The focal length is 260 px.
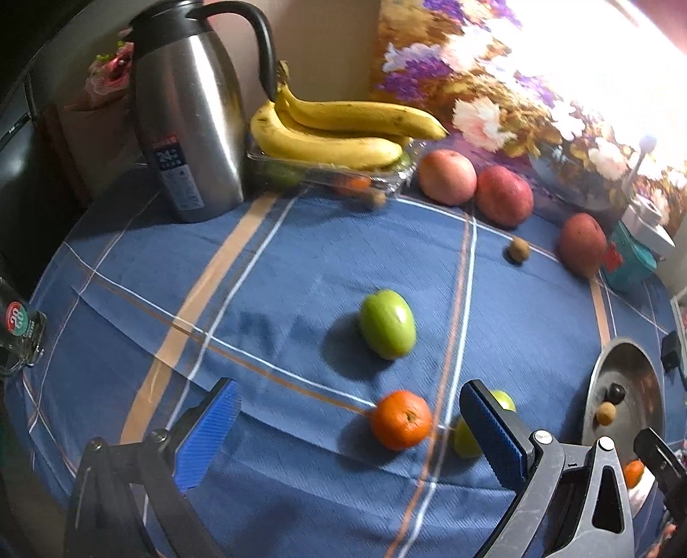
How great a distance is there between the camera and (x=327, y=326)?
20.4 centimetres

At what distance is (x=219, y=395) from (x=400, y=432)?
0.104 m

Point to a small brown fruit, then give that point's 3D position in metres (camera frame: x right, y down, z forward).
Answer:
(518, 249), at (0.182, -0.056, 0.234)

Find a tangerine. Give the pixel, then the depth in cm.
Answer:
(400, 420), 14.4 cm

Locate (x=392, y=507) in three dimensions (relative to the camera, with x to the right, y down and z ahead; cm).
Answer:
(3.1, 14.1, 13.8)

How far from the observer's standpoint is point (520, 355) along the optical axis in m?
0.194

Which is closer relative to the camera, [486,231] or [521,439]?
[521,439]

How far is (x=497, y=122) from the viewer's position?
0.765ft

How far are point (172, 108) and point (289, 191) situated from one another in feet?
0.548

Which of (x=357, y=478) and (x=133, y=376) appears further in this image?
(x=133, y=376)

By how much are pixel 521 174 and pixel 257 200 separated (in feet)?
1.122

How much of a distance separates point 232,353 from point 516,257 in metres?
0.290

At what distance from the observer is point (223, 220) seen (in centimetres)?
26.1

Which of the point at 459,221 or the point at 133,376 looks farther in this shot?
the point at 459,221

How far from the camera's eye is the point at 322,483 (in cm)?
14.7

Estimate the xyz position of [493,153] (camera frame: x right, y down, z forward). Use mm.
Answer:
(190, -193, 266)

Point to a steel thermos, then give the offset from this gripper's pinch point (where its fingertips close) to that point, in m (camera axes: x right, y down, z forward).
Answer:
[189, 116], offset (-0.143, -0.203, 0.032)

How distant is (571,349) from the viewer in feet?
0.638

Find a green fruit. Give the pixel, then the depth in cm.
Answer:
[387,323], 17.4 cm

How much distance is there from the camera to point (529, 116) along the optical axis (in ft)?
0.678

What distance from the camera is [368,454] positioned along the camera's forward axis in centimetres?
15.8
